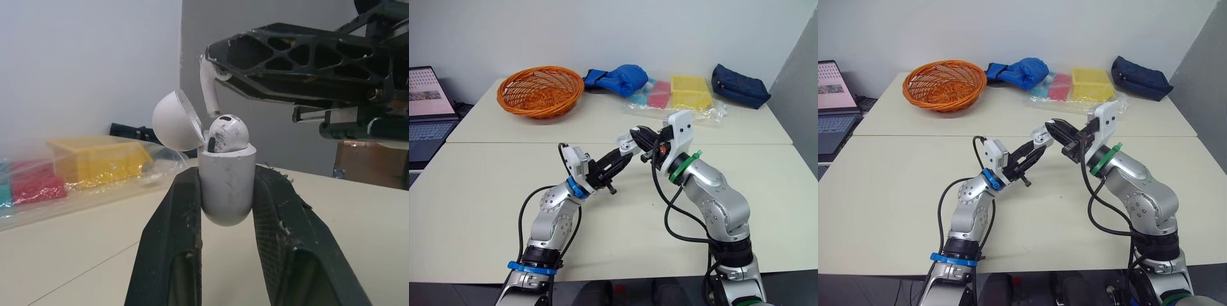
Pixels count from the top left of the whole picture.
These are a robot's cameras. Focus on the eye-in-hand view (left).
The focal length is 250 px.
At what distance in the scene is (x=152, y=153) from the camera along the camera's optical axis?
527 millimetres

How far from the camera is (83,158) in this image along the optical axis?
1.473 feet

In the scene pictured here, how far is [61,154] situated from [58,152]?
0.016m

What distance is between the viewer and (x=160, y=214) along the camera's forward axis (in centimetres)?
6.9

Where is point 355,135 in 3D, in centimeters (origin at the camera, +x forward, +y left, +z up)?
(10.7, -6.5, 0.8)

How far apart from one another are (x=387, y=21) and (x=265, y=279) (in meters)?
0.101

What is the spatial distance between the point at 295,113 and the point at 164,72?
0.769 m

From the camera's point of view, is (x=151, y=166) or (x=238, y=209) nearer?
(x=238, y=209)

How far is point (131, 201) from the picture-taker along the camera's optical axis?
0.405 meters

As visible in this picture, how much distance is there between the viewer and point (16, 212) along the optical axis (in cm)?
33.0

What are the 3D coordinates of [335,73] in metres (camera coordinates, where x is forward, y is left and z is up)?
(0.087, -0.046, 0.029)

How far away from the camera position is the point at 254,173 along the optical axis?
0.085 metres

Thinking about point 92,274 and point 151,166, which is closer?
point 92,274

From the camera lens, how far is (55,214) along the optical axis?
0.333 meters

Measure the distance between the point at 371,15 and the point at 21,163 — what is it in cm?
53.0

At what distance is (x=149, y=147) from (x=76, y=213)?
0.703ft

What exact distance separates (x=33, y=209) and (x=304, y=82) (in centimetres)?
38.8

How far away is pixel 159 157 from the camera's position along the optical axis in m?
0.537

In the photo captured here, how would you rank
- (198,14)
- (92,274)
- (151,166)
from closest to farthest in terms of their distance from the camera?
(92,274) < (151,166) < (198,14)

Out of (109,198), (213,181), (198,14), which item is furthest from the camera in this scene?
(198,14)

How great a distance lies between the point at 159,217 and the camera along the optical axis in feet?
0.226

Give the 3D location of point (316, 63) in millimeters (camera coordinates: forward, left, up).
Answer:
(85, -38, 31)

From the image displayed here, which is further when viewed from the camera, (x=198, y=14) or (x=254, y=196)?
(x=198, y=14)
